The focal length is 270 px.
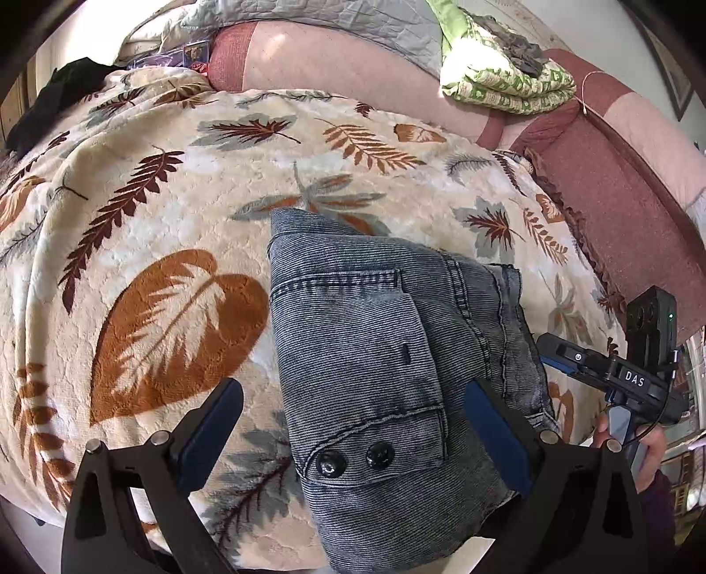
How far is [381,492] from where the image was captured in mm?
111

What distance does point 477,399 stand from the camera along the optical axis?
0.097 metres

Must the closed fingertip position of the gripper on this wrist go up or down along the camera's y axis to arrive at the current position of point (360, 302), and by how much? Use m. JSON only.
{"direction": "up", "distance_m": 0.035}

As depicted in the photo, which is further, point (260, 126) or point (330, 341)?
point (260, 126)

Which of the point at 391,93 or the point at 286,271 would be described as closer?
the point at 286,271

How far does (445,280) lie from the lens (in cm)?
17.7

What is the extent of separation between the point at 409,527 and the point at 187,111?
56.5cm

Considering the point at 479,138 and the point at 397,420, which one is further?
the point at 479,138

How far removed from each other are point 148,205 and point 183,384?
183 mm

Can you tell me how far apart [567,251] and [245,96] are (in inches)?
28.94

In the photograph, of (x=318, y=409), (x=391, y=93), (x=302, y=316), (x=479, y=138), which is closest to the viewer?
(x=318, y=409)

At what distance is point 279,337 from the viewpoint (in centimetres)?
14.3

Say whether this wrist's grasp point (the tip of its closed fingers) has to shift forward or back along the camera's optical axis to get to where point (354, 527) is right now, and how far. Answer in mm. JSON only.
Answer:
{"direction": "back", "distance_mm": 32}

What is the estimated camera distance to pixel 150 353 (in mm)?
138

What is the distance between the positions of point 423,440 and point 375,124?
50.2cm

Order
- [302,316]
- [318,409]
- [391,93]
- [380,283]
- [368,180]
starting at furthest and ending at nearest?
[391,93] > [368,180] > [380,283] > [302,316] > [318,409]

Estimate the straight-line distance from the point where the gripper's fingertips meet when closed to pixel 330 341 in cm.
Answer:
2.1

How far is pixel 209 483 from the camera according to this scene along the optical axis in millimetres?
117

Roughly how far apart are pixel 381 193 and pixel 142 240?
0.264 meters

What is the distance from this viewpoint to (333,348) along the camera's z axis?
0.447 feet

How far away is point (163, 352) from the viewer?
0.143 metres

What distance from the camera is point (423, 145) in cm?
41.2

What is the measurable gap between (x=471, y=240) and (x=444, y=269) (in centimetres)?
17.3

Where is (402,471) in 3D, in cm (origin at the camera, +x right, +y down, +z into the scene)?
(2.6, 8.5, 11.6)

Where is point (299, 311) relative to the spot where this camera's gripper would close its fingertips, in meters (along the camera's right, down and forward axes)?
(-0.028, -0.031, 0.014)

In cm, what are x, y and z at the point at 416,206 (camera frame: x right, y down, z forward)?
(8.1, -12.0, 31.5)

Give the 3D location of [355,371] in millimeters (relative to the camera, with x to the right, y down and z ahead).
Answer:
(2, 34, 132)
